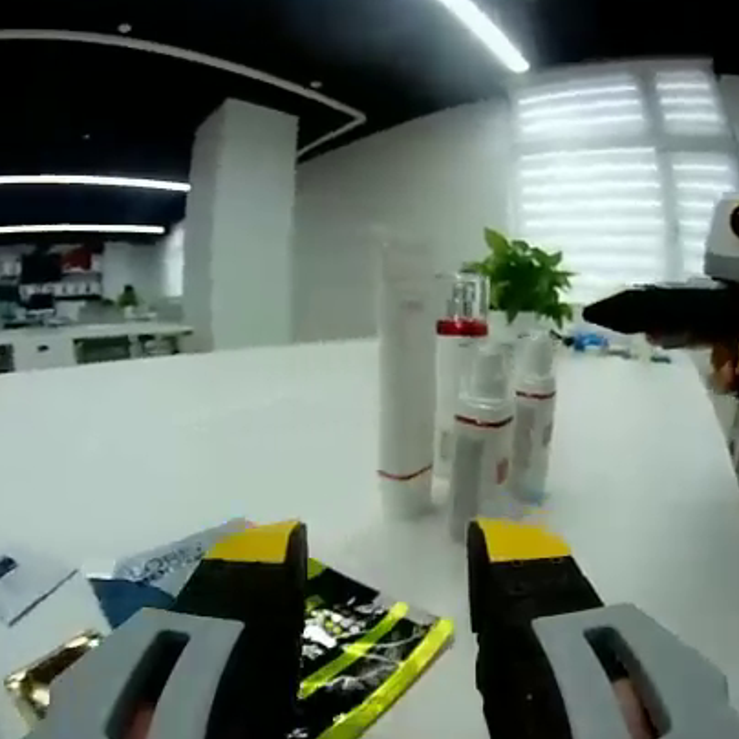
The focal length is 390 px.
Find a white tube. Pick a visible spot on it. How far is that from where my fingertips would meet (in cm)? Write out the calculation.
Where the fingertips would meet: at (372, 496), depth ≈ 12.4 cm
White tube: at (405, 273), depth ≈ 22.9 cm
Ahead = object depth - fingertip depth = 22.9 - 12.4 = 10.5 cm
Right of the fingertips ≈ 1.7 cm
Down from the fingertips ≈ -9.5 cm
Total distance = sqrt(ahead^2 + right^2 + down^2) = sqrt(10.5^2 + 1.7^2 + (-9.5)^2) = 14.3 cm
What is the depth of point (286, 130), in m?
2.763
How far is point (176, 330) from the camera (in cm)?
233.9
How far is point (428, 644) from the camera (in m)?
0.127
